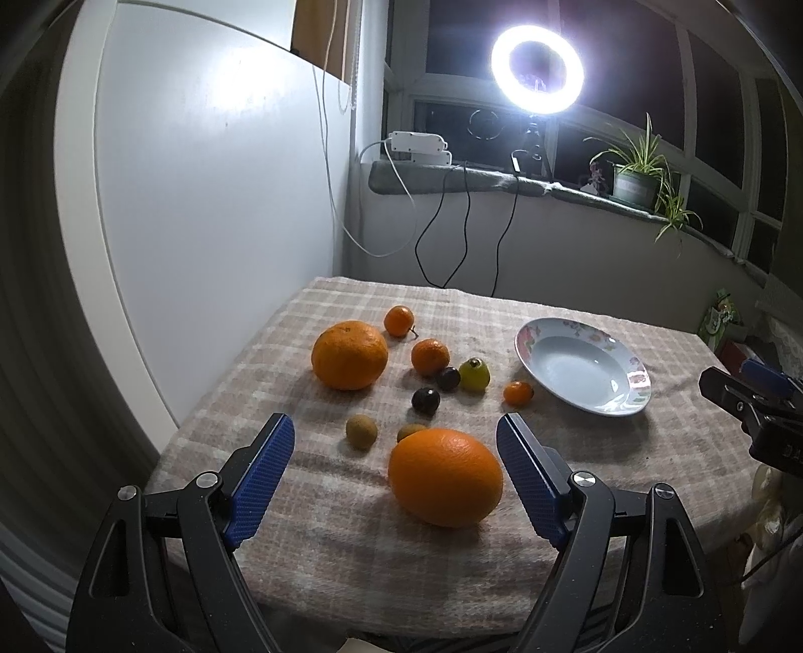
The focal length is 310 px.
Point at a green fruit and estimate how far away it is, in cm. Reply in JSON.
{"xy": [475, 377], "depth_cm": 29.5}
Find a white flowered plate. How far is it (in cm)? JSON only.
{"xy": [583, 365], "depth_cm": 33.1}
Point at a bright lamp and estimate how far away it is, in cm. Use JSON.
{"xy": [542, 103], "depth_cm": 58.1}
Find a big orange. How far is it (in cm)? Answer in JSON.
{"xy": [444, 477], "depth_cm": 16.1}
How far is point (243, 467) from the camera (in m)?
0.077
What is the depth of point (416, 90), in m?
1.077
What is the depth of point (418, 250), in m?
0.724
